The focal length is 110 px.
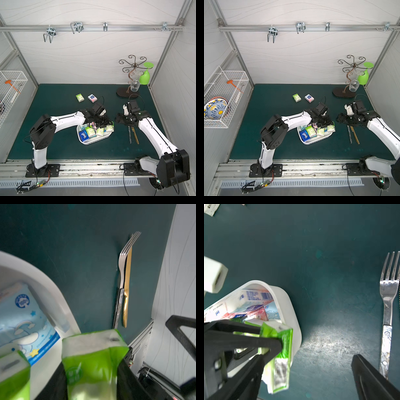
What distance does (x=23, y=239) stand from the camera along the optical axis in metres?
0.10

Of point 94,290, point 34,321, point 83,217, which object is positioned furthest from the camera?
point 94,290

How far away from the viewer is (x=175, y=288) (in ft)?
1.33

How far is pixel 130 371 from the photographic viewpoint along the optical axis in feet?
0.25

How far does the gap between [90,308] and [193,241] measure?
0.37 m

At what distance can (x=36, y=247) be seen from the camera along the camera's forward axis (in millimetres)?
108

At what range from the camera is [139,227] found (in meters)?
0.22

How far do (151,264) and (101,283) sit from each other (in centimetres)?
21.2

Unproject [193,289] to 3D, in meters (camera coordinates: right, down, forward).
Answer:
(0.319, -0.039, 0.378)

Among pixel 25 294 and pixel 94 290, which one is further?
pixel 94 290

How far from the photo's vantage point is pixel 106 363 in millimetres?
75

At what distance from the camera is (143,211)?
216 mm

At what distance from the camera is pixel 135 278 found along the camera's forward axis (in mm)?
278

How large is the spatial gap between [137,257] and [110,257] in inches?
3.77

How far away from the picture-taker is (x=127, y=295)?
26.4cm

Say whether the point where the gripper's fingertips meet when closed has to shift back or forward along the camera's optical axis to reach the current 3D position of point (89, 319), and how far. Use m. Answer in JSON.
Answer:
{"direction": "forward", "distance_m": 0.105}

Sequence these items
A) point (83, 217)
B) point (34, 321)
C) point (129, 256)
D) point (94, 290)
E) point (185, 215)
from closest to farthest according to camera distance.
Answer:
point (34, 321) → point (83, 217) → point (94, 290) → point (129, 256) → point (185, 215)

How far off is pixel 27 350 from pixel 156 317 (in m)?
0.52

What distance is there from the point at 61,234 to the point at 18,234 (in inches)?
1.67

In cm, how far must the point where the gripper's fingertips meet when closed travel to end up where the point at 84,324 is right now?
10.4

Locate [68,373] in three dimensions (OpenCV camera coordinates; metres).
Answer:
(-0.020, 0.044, 0.073)

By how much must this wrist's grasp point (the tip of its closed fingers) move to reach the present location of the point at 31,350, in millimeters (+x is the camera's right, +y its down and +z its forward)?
(-60, -6, 6)

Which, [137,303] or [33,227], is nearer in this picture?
[33,227]

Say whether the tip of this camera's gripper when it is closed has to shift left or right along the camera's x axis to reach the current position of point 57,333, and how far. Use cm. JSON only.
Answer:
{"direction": "left", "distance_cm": 4.2}

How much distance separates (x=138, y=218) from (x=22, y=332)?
25.6 cm

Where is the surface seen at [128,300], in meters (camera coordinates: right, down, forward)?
(0.077, -0.004, 0.283)

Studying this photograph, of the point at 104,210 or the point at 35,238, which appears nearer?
the point at 35,238
